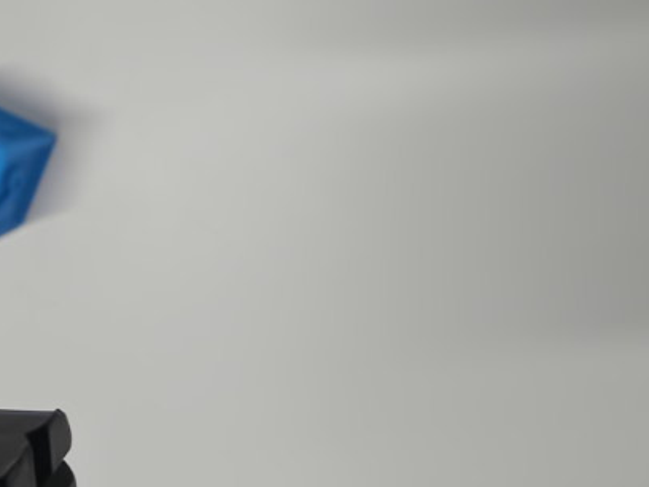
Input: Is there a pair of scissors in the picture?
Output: No, there are no scissors in the picture.
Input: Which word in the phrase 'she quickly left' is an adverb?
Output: Quickly
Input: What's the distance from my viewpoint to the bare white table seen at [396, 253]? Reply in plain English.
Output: 416 mm.
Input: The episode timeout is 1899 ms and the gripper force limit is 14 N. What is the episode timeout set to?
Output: 1899 ms
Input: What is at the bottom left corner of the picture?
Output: It is a dark piece that looks like part of the robot's gripper.
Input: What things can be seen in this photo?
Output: A blue object, part of a black gripper, and a pale grey surface are in view.
